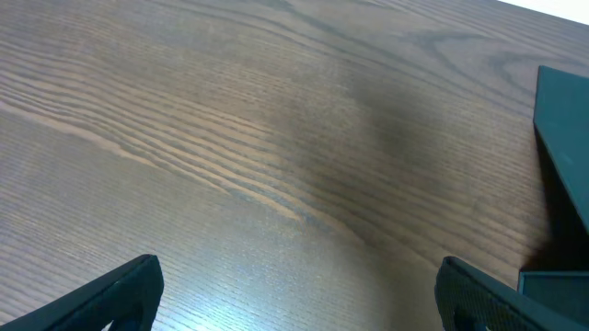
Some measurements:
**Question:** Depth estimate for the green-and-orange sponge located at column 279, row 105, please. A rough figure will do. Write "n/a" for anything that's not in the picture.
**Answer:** n/a

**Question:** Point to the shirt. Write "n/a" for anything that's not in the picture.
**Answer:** n/a

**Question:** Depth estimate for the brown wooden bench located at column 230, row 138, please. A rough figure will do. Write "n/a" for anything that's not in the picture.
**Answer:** 311 millimetres

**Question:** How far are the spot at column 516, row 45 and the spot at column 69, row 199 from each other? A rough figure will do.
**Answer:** 525 millimetres

